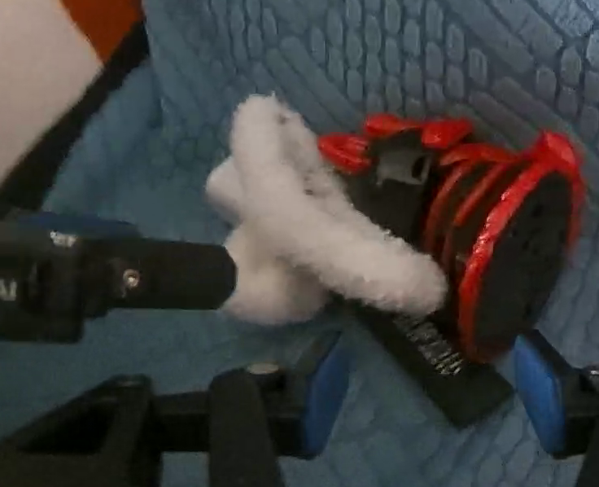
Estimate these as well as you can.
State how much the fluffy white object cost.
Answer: Can't tell from the photo.
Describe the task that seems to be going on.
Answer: The gripper seems to be moving in to pick up something from a small group of items on a blue textured fabric.
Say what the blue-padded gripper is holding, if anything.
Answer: Nothing; its jaws look open.
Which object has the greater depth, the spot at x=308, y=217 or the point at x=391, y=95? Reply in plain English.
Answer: Between the spot at x=308, y=217 and the point at x=391, y=95, the object deeper in the scene is the point at x=391, y=95.
